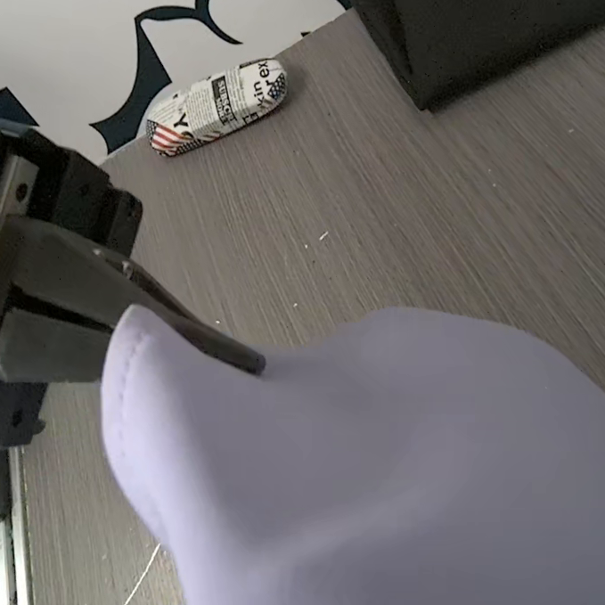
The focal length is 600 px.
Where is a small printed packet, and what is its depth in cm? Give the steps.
Position in the image: (224, 102)
Edges: (149, 136), (284, 75)
Apparent size = √((284 - 149)² + (136 - 75)²) = 148 px
Actual size ≈ 15.5 cm
Distance from the camera = focal length · actual size / apparent size = 600 · 15.5 / 148 = 62.8 cm
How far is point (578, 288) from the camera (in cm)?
42.9
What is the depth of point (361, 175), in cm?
55.0
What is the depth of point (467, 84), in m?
0.534
